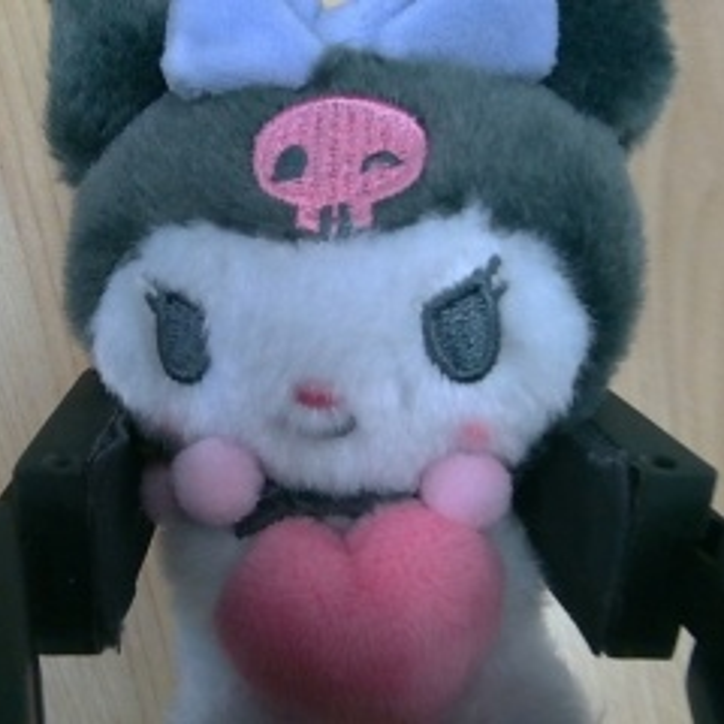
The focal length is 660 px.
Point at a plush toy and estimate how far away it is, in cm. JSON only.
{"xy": [354, 245], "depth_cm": 6.9}
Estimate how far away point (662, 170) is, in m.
0.168
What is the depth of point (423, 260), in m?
0.068
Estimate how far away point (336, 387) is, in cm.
7.0
